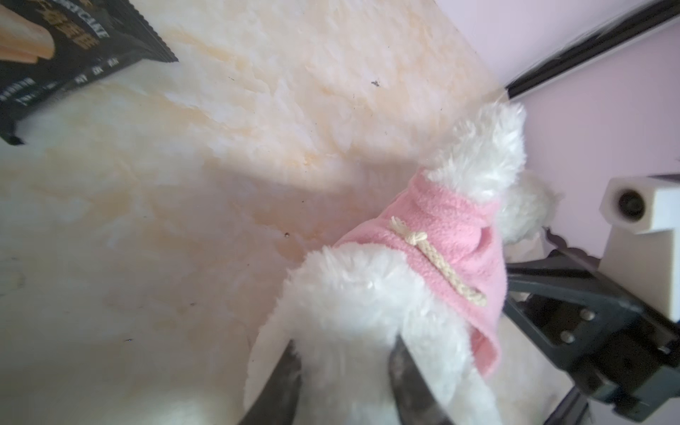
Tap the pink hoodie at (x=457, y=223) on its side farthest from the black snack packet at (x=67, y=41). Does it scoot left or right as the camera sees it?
Left.
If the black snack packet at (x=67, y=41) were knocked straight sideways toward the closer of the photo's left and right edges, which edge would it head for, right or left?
Left.
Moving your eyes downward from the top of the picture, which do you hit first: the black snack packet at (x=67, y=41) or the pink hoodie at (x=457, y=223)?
The black snack packet.
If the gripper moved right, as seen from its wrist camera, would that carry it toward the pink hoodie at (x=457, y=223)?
Yes.
